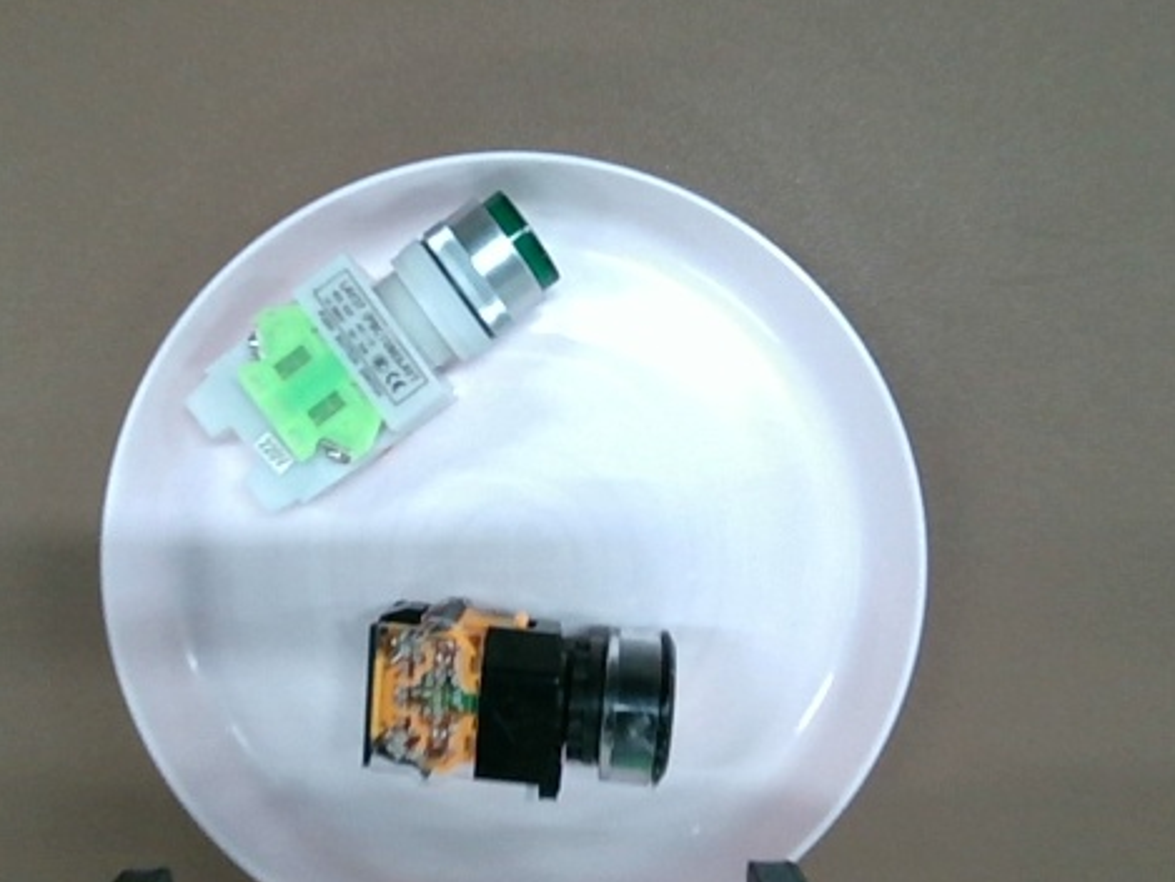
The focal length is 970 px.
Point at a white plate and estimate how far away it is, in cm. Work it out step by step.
Pixel: (677, 457)
Endpoints: (103, 561), (923, 561)
Span in the image = 923 - 103 = 820 px
True span: about 18.5 cm
Distance from the camera = focal length * true span / span in the image = 970 * 18.5 / 820 = 21.9 cm
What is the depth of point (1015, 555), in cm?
23.2
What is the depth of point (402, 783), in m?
0.237
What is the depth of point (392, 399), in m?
0.203
